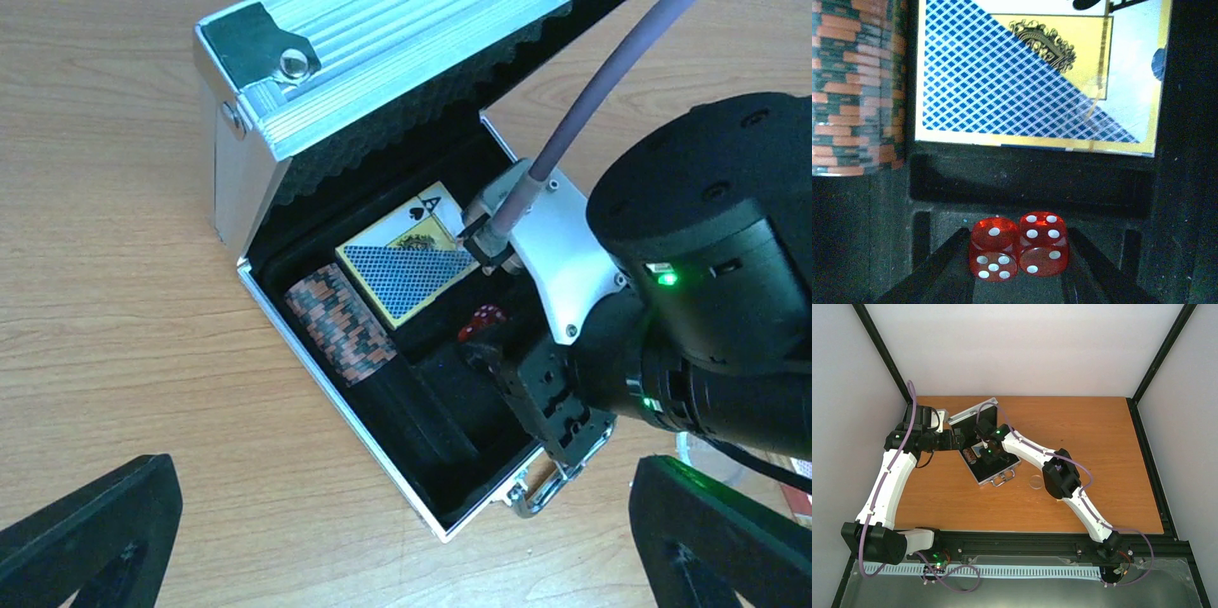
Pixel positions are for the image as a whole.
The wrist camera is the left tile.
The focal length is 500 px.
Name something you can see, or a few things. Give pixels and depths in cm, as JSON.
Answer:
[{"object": "small ribbed silver aluminium case", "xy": [380, 77], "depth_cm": 10.6}]

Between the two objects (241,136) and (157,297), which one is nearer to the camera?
(241,136)

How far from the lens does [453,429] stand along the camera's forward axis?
31.9 centimetres

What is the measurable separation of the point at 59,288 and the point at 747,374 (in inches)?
13.68

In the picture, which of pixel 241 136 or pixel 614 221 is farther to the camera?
pixel 614 221

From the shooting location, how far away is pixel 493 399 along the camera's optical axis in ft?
1.080

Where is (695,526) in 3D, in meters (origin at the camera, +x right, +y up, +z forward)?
(0.045, -0.034, 0.075)

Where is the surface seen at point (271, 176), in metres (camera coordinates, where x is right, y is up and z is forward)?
(-0.029, 0.029, 0.112)

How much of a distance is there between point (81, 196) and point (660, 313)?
333 mm

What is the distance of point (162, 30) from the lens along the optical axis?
34.7 cm

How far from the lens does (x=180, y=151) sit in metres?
0.333

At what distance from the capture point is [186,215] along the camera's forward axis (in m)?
0.325

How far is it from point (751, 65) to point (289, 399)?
0.541m

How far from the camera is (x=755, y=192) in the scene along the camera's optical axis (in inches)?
4.32

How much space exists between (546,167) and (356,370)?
164 millimetres

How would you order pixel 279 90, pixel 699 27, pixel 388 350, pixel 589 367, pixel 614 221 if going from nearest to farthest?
pixel 279 90
pixel 614 221
pixel 589 367
pixel 388 350
pixel 699 27

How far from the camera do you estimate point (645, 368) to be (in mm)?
193

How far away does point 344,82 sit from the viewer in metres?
0.103
